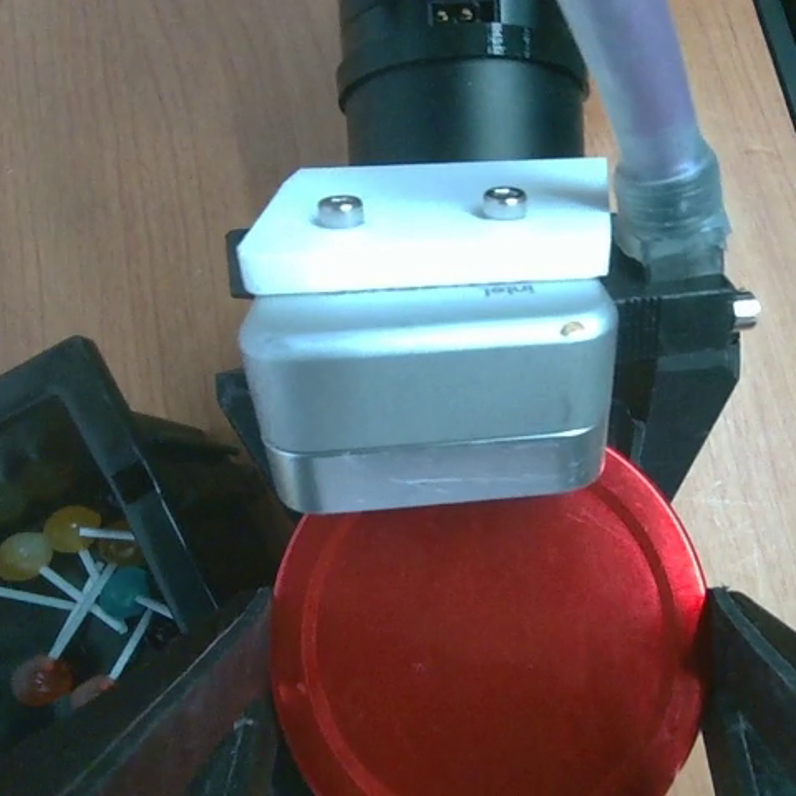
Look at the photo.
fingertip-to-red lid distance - 5 millimeters.
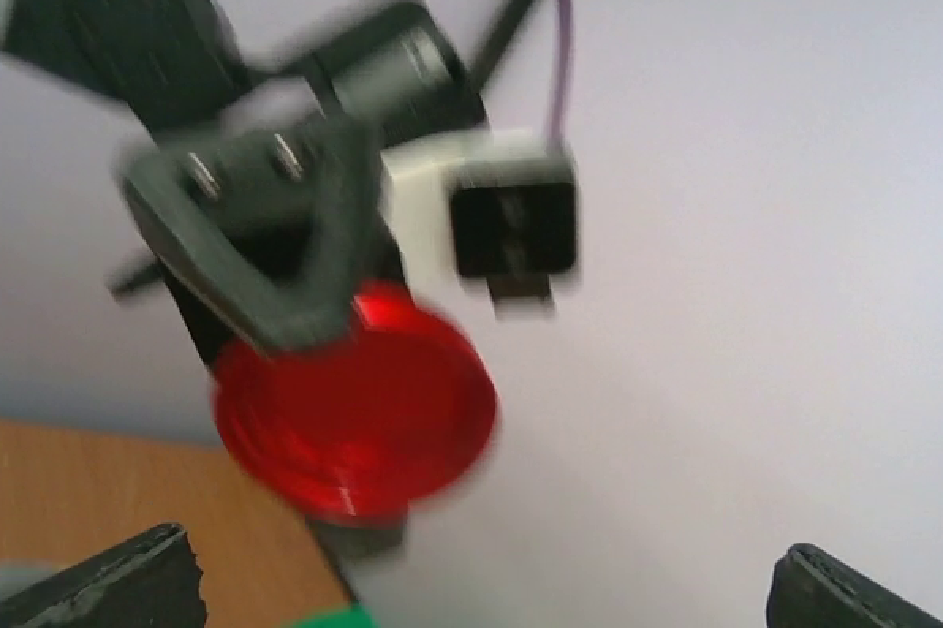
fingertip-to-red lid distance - 62 millimeters.
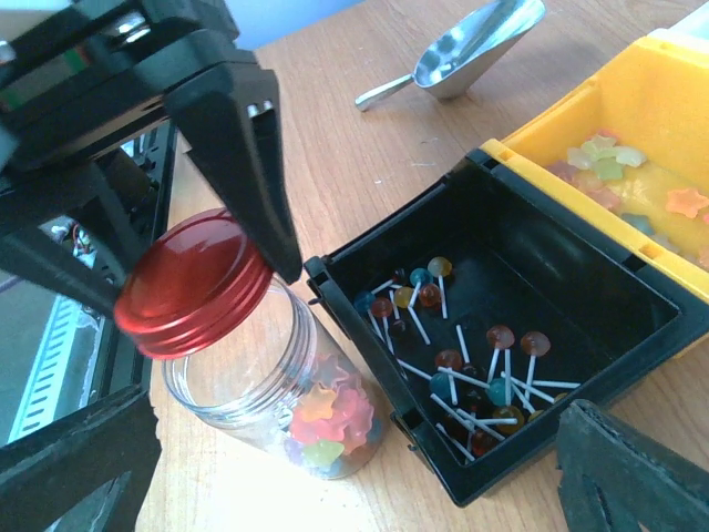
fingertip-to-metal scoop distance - 383 millimeters.
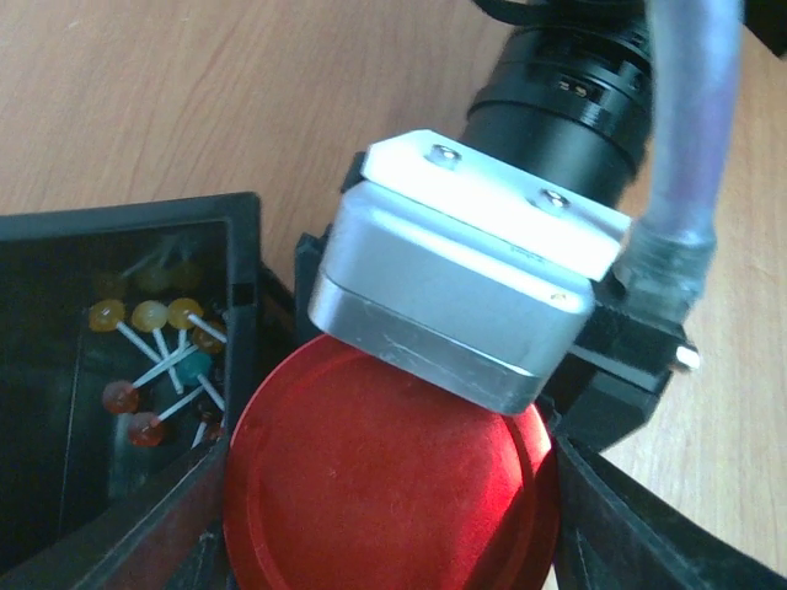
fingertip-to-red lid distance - 9 millimeters.
